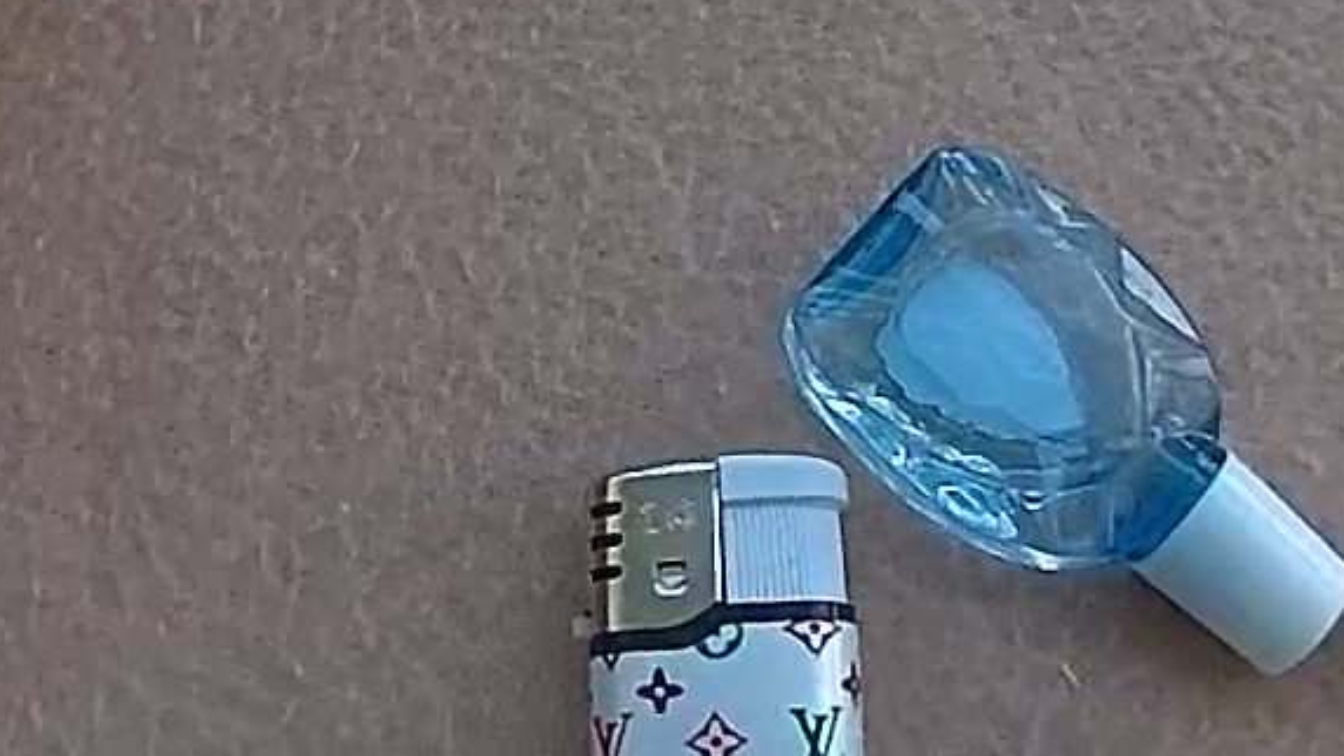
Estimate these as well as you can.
For reaching the blue dropper bottle, does the patterned lighter go up or down in the picture? up
Taking the blue dropper bottle as the fixed target, in which direction, right or left, must the patterned lighter travel within the frame? right
Does the blue dropper bottle span less than 1.4cm in width? True or false? False
